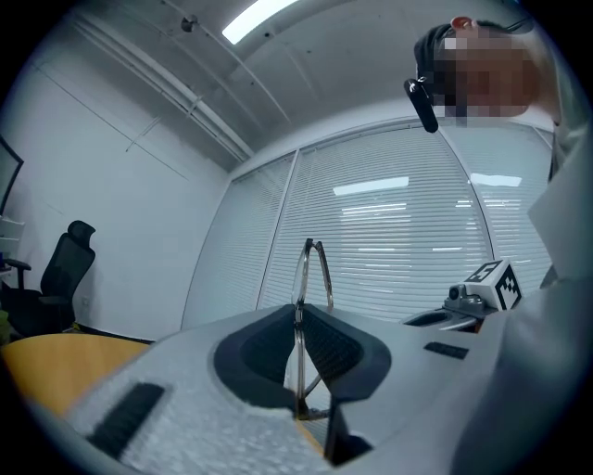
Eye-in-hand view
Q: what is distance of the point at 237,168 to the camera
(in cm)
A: ~193.7 cm
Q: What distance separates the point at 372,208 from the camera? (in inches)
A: ~25.5 in
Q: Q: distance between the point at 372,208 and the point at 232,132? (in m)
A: ~1.938 m
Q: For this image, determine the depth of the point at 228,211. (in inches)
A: ~57.0 in
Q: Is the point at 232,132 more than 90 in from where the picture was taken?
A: no
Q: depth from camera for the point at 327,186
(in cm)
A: ~86.1 cm
